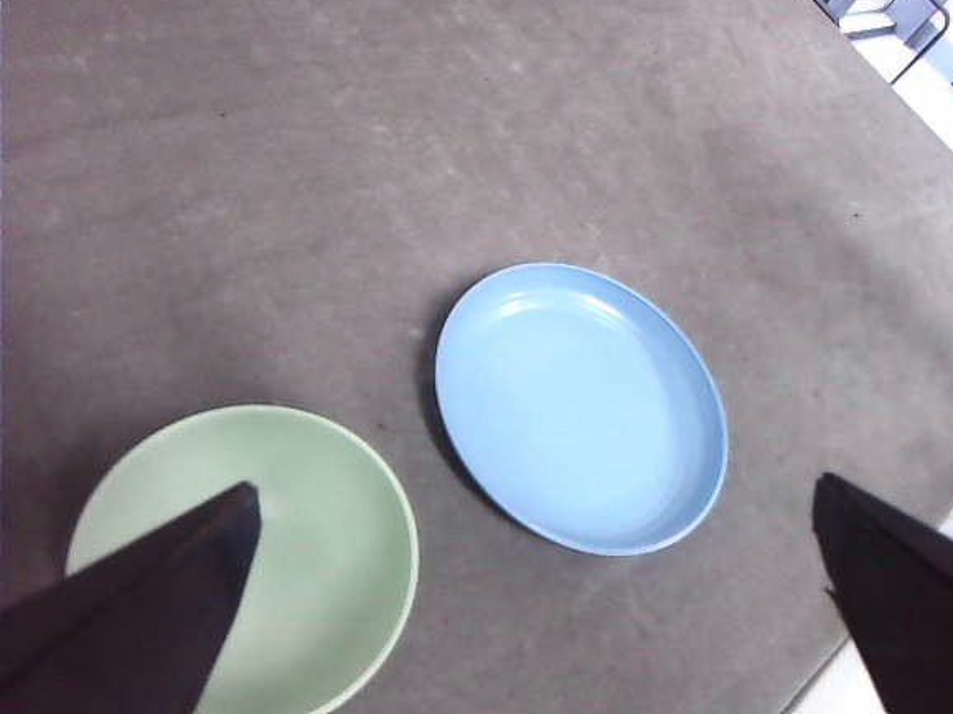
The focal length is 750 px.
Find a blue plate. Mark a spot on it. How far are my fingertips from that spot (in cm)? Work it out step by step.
Where the fingertips would meet: at (546, 499), depth ≈ 12.3 cm
Blue plate: at (581, 404), depth ≈ 48.6 cm
Ahead = object depth - fingertip depth = 48.6 - 12.3 = 36.3 cm
Right of the fingertips ≈ 2.6 cm
Down from the fingertips ≈ 2.6 cm
Distance = sqrt(ahead^2 + right^2 + down^2) = sqrt(36.3^2 + 2.6^2 + 2.6^2) = 36.5 cm
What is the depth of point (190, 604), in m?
0.10
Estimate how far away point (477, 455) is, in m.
0.43
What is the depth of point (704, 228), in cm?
65.2
